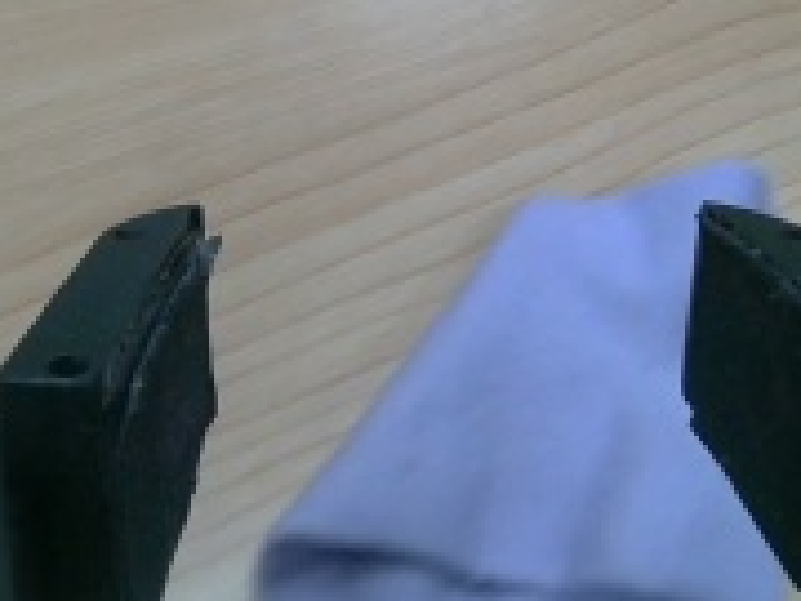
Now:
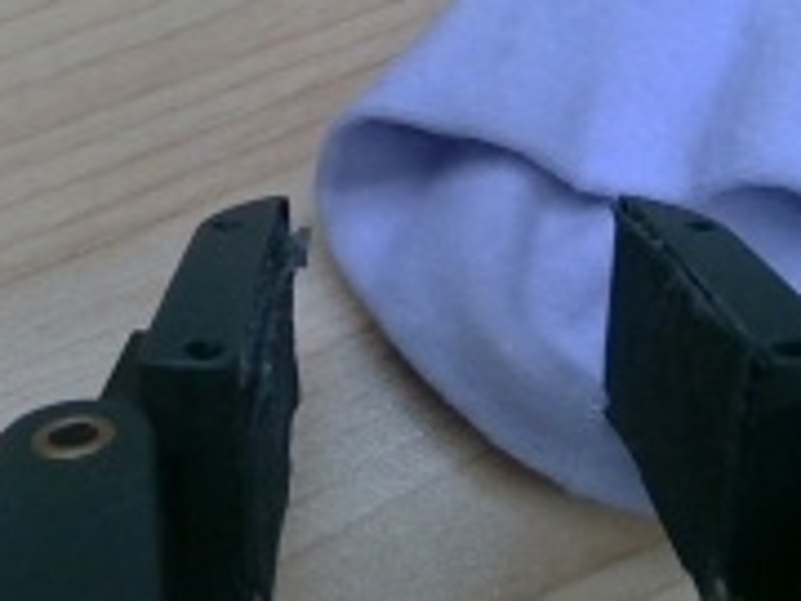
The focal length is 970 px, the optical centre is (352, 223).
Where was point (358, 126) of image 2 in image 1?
[288, 537]
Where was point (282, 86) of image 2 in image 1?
[234, 468]
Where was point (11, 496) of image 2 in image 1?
on the gripper
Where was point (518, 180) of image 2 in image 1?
[422, 578]
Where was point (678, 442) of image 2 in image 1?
on the gripper
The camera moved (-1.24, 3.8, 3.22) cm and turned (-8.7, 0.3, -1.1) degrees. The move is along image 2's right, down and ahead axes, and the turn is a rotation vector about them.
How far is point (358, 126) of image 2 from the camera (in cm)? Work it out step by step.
Match in image 1: (288, 537)
Lens distortion: small
Without the rotation = (288, 537) rotated by (8.7, -0.3, 1.1) degrees = (281, 380)
Shift in y = 380 - 126 = 254 px
Pixels from centre = 380 - 223 = 157 px
Depth = (focal length × move down - pixels from centre × move ahead) / shift = (970 × 3.8 - 157 × 3.22) / 254 = (3686 - 505.54) / 254 = 3180.46 / 254 = 12.5 cm
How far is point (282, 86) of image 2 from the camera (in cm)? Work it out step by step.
Match in image 1: (234, 468)
Lens distortion: small
Without the rotation = (234, 468) rotated by (8.7, -0.3, 1.1) degrees = (229, 314)
Shift in y = 314 - 86 = 228 px
Pixels from centre = 314 - 223 = 91 px
Depth = (focal length × move down - pixels from centre × move ahead) / shift = (970 × 3.8 - 91 × 3.22) / 228 = (3686 - 293.02) / 228 = 3392.98 / 228 = 14.9 cm
